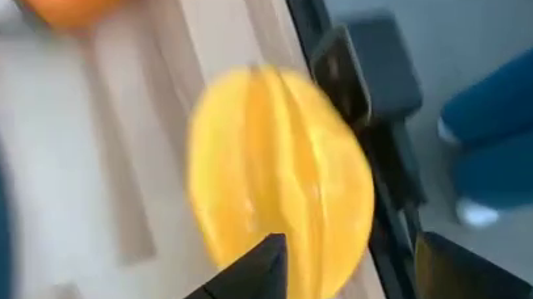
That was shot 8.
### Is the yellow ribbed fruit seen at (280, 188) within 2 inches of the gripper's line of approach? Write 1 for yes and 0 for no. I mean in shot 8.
1

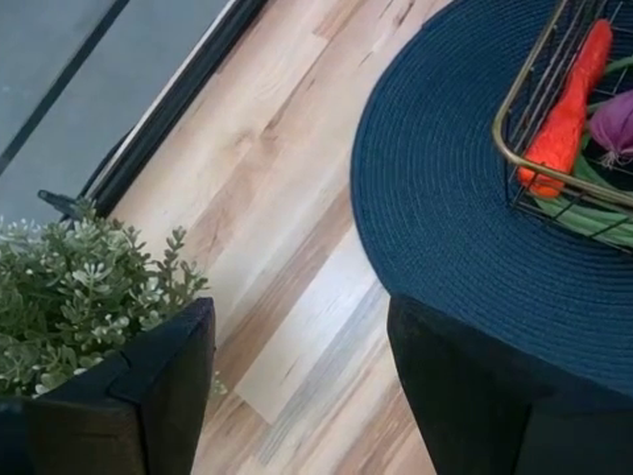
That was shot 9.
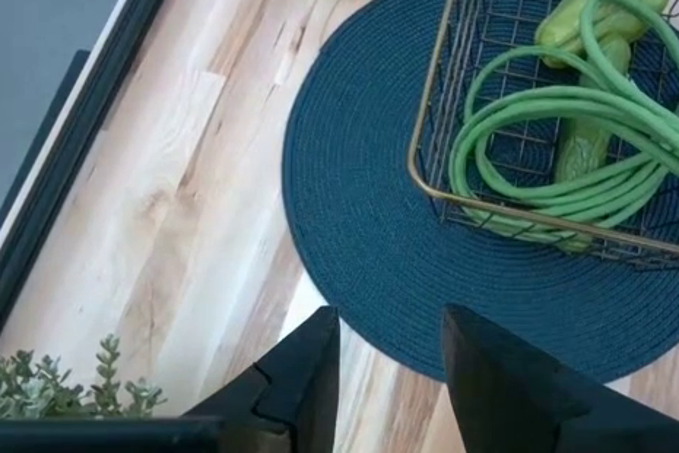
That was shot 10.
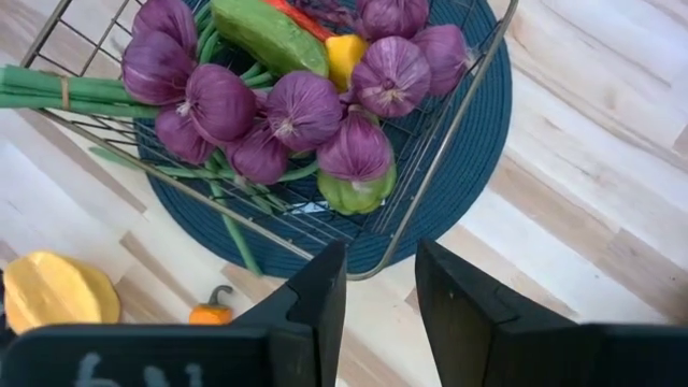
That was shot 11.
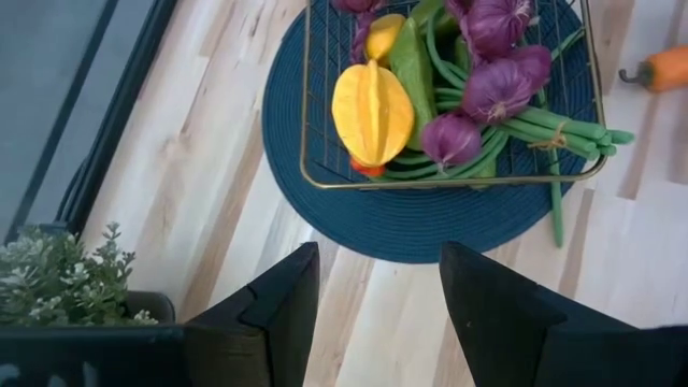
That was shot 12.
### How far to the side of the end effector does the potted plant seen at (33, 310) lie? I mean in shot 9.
Left: 5.3 inches.

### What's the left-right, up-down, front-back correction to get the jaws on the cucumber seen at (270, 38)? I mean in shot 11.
Left: 2.8 inches, up: 3.0 inches and forward: 8.2 inches.

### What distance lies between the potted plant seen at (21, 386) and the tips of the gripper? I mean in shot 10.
7.9 inches.

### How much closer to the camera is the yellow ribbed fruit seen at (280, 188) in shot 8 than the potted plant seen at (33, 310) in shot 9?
2.9 inches.

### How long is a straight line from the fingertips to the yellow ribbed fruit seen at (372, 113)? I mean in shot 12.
8.4 inches.

